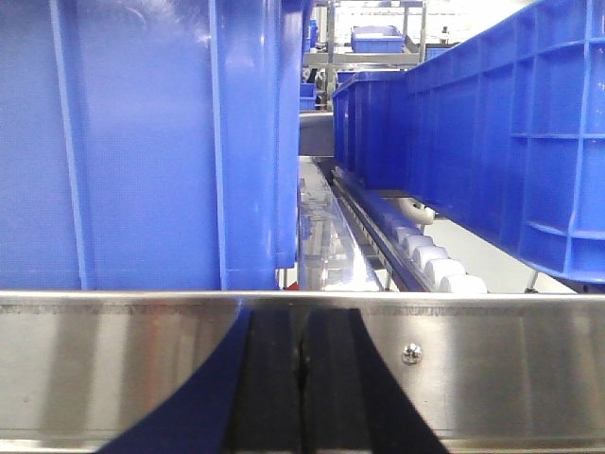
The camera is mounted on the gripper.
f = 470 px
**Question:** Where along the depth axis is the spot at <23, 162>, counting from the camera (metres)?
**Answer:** 0.225 m.

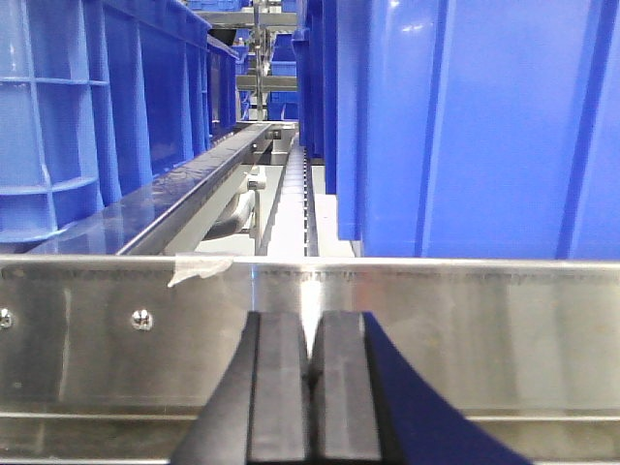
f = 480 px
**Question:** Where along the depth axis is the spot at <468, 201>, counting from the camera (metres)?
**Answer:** 0.220 m.

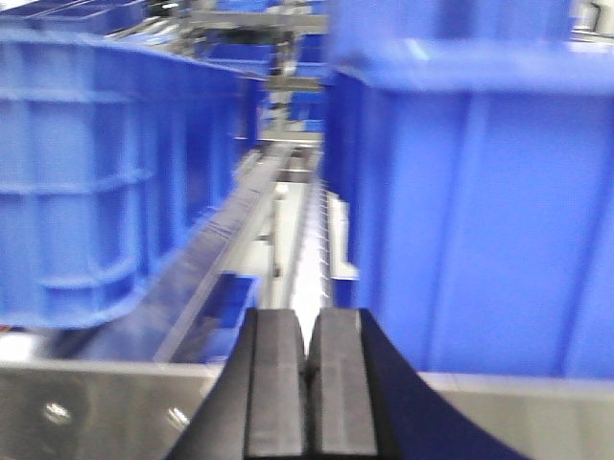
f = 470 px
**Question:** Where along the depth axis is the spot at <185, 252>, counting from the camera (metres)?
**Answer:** 0.394 m.

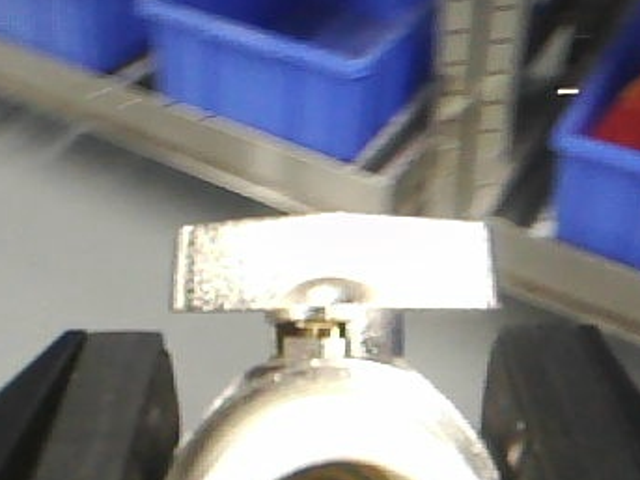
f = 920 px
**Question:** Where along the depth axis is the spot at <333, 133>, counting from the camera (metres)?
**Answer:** 1.203 m.

